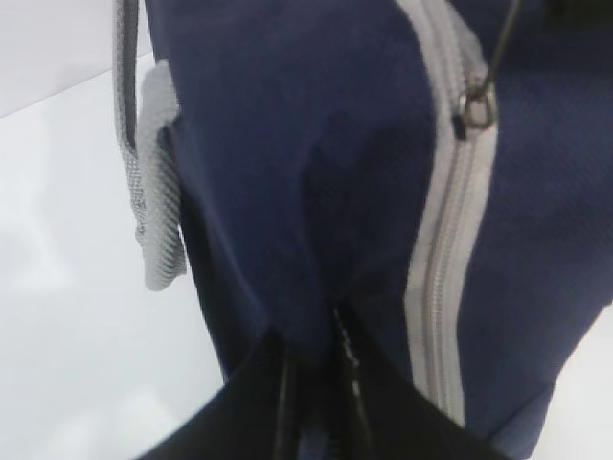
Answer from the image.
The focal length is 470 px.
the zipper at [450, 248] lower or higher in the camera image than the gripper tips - Higher.
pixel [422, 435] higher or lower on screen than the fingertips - Lower.
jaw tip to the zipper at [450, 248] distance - 0.04 m.
